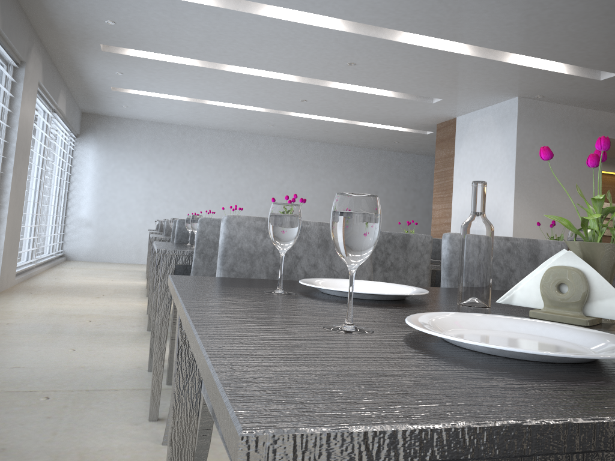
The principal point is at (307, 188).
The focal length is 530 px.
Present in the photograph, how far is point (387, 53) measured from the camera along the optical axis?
509 centimetres

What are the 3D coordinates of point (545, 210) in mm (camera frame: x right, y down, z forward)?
(2778, 260, 6211)

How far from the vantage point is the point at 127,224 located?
914cm

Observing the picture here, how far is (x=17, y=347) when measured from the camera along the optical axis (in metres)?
2.88

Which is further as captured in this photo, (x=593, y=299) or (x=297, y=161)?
(x=297, y=161)

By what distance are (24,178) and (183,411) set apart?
5131 millimetres

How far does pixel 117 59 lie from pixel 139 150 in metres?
3.58

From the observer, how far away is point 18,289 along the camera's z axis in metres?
5.06

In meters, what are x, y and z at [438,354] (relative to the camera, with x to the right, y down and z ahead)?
(0.11, 0.14, 0.45)

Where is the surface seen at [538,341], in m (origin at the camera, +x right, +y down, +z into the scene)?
(0.23, 0.16, 0.54)

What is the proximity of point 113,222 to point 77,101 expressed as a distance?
2.13 metres

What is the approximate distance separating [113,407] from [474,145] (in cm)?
587

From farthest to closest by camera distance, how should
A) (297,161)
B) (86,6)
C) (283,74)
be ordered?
(297,161) > (283,74) > (86,6)

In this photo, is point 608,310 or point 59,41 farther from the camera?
point 59,41

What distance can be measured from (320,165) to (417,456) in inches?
393

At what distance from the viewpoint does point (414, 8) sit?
4.05m

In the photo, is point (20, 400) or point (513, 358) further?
point (20, 400)

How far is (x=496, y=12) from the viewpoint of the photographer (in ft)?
13.2

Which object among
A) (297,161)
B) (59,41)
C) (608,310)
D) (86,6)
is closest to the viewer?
(608,310)

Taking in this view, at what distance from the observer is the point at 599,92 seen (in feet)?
19.0

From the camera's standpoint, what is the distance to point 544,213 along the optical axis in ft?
20.4

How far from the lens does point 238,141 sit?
386 inches

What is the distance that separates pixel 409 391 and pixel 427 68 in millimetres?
5388
